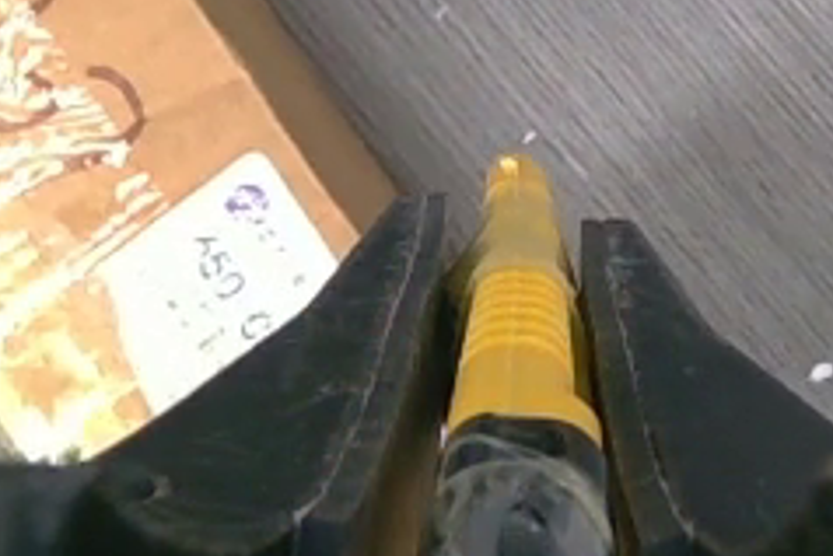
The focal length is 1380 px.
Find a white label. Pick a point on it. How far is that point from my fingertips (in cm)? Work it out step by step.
Where the fingertips would meet: pixel (511, 248), depth ≈ 14.9 cm
White label: pixel (232, 260), depth ≈ 23.5 cm
Forward = object depth − fingertip depth = 23.5 − 14.9 = 8.6 cm
Right of the fingertips ≈ -4.9 cm
Down from the fingertips ≈ 1.3 cm
Distance = √(forward² + right² + down²) = √(8.6² + (-4.9)² + 1.3²) = 10.0 cm
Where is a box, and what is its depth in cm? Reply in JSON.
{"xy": [78, 127], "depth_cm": 24.1}
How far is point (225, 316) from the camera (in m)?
0.234
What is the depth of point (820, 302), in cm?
29.3
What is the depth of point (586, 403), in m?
0.097
